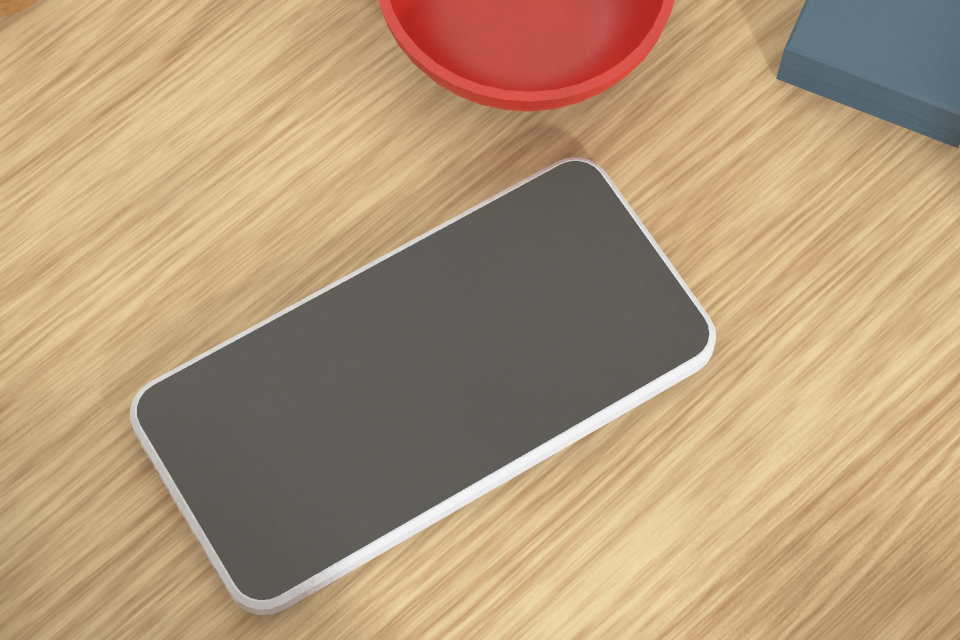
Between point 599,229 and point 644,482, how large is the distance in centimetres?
7.2

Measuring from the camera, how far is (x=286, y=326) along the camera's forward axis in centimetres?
59.6

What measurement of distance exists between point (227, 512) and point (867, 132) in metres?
0.212

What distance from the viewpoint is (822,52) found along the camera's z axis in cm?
62.2

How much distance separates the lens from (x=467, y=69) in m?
0.633

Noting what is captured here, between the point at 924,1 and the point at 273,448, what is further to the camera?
the point at 924,1

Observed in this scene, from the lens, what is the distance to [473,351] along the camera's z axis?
59.4 cm

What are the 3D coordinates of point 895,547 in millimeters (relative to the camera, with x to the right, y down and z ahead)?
(109, 60, 582)

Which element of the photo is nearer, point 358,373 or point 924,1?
point 358,373

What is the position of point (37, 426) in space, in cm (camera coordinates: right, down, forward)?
(-11.8, 2.8, 59.2)

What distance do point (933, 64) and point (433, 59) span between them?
140 millimetres

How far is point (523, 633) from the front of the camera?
57.1 cm

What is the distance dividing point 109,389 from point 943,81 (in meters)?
0.245

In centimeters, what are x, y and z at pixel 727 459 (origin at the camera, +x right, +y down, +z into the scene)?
(6.6, 3.7, 59.2)

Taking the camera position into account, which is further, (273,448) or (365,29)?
(365,29)

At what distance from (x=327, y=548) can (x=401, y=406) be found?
4.3 centimetres

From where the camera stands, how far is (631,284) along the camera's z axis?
60.3 centimetres

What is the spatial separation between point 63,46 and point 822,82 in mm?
218

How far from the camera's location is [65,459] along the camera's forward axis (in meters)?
0.589

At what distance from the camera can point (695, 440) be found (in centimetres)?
59.4

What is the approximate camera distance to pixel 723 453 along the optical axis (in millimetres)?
592
